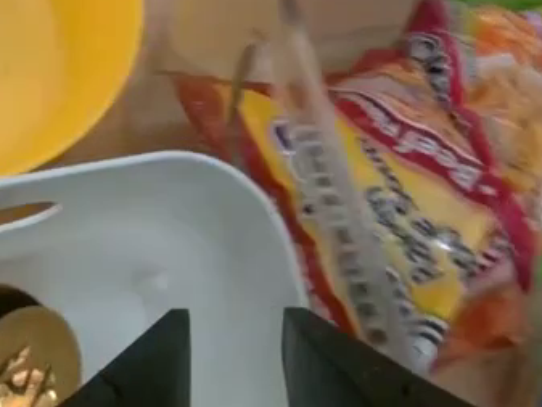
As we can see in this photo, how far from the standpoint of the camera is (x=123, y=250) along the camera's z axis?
15.4 centimetres

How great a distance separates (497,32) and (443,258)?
0.13 meters

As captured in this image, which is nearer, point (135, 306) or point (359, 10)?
point (135, 306)

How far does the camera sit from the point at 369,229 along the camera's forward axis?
157 mm

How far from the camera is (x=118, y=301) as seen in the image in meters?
0.16

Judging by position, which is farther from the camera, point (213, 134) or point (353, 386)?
point (213, 134)

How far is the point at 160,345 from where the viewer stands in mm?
81

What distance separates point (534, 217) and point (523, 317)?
4.5cm

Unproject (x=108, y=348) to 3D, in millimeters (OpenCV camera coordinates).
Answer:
(-51, 45, 155)

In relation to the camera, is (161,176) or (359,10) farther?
(359,10)

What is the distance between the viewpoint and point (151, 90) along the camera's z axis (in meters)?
0.20

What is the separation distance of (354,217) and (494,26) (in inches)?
5.22

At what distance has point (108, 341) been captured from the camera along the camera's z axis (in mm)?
156

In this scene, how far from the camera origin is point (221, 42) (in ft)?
0.71

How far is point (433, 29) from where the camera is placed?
0.745ft

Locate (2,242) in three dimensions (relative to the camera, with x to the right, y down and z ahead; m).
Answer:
(-0.080, 0.011, 0.145)

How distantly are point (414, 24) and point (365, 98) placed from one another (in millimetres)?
66

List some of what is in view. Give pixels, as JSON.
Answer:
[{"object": "white bin", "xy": [160, 269]}]
